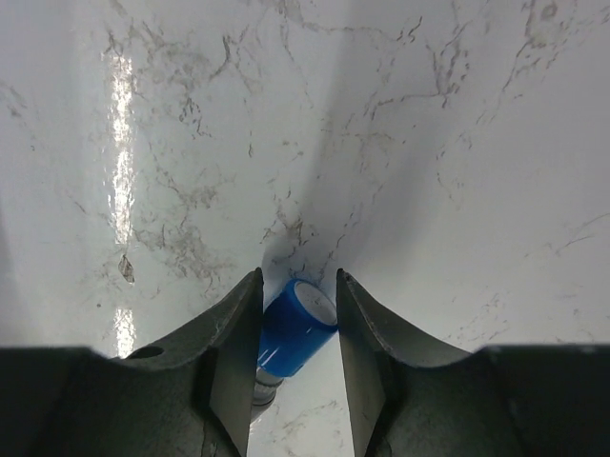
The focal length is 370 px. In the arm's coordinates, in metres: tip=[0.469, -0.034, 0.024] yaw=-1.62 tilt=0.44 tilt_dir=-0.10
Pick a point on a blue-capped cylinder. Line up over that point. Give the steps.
Blue-capped cylinder: at (299, 321)
Spot straight below the gripper: (298, 281)
Offset right in the picture ≈ 0.000 m
Offset up in the picture ≈ -0.006 m
Picture right, in the arm's axes = (cos(yaw), sin(yaw)) = (cos(-1.62), sin(-1.62)) = (-0.049, -0.999)
Picture up, in the arm's axes = (-sin(yaw), cos(yaw)) = (0.999, -0.049)
Move = offset right × picture right + offset up × picture up = 0.000 × (-0.049, -0.999) + (-0.006) × (0.999, -0.049) = (-0.006, 0.000) m
Goal = tip + move = (0.469, -0.034) + (-0.006, 0.000) = (0.463, -0.034) m
Distance to move = √((-0.006)² + 0.000²) = 0.006 m
Lined up before the move (within 0.02 m)? 0.006 < 0.02, so yes
